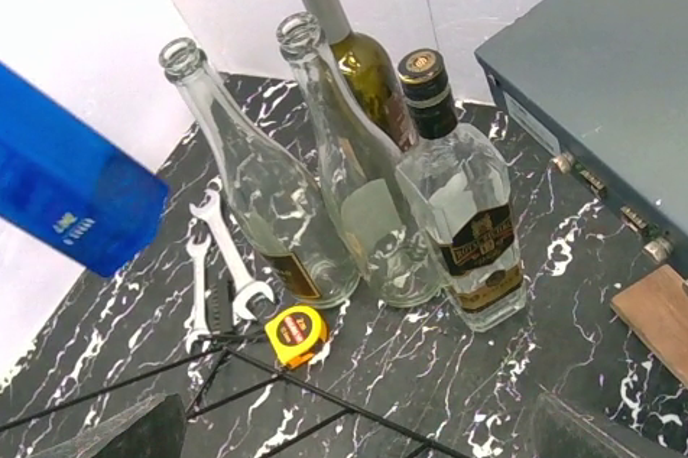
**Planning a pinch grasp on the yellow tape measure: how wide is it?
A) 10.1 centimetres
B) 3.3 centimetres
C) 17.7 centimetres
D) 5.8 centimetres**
D

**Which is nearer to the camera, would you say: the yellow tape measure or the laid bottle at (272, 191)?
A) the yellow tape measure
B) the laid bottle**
B

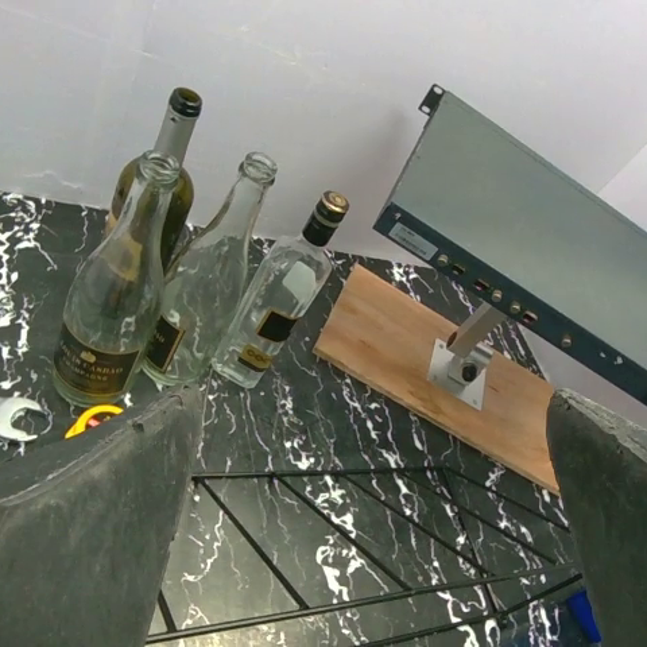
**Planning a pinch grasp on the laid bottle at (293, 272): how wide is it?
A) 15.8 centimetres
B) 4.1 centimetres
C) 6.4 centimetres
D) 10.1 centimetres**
C

